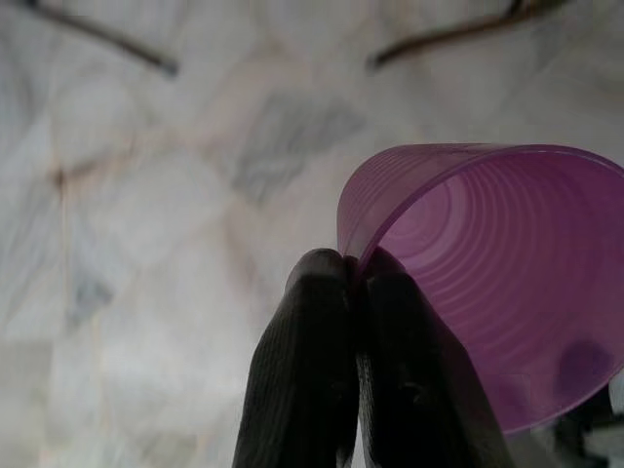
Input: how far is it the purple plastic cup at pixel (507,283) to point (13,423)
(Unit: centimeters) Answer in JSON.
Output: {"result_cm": 101.4}
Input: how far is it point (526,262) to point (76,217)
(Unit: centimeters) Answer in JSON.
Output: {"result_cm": 87.6}
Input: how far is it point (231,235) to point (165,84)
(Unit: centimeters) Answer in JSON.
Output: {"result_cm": 34.5}
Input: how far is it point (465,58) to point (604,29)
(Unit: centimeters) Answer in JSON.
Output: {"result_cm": 28.6}
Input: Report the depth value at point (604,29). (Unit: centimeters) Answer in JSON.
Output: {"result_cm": 79.5}
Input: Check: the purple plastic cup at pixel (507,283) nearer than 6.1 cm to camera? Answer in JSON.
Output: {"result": false}
